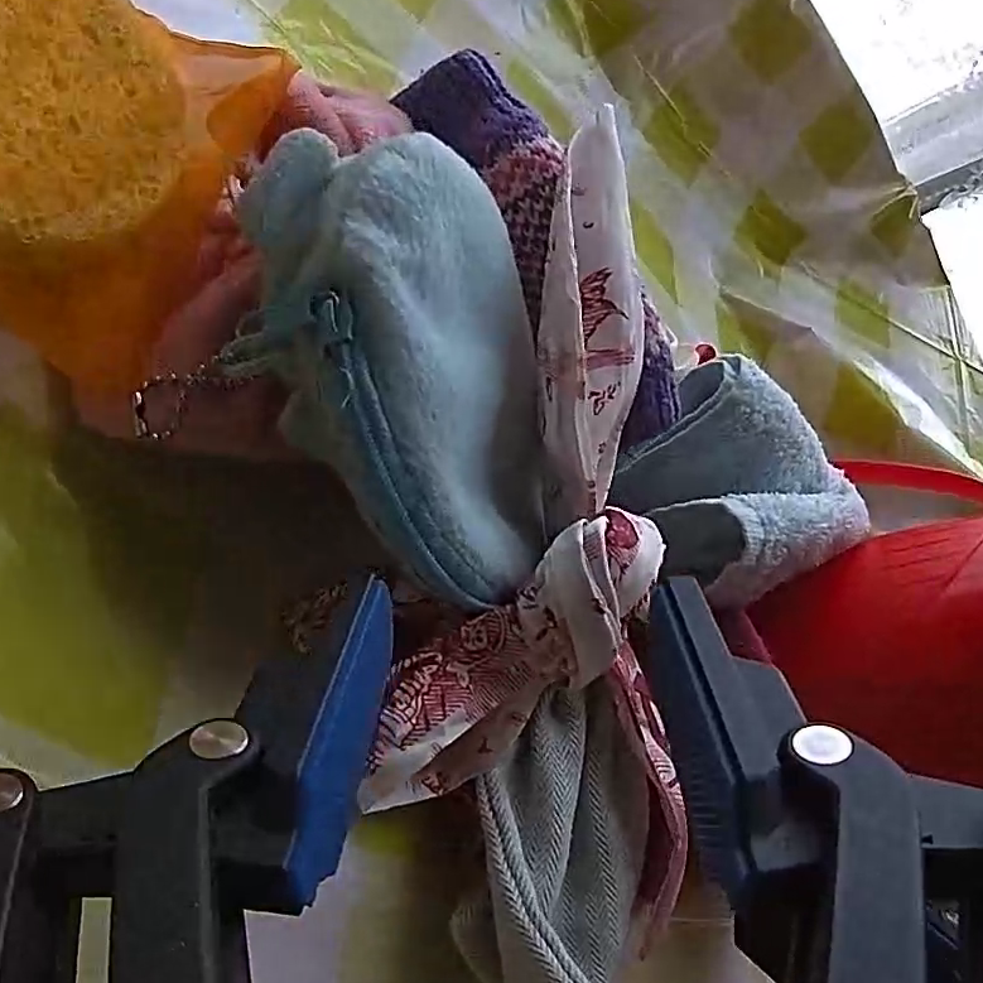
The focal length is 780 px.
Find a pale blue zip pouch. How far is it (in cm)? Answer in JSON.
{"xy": [404, 326], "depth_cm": 13.2}
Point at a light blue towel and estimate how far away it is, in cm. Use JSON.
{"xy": [757, 477], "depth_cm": 23.8}
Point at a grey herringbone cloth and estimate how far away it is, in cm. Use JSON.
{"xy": [568, 894], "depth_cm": 16.5}
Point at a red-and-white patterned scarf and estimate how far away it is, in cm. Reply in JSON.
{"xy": [581, 629], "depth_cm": 16.0}
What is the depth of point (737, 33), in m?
0.500
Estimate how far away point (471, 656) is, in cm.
16.3
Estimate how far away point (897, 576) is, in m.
0.233
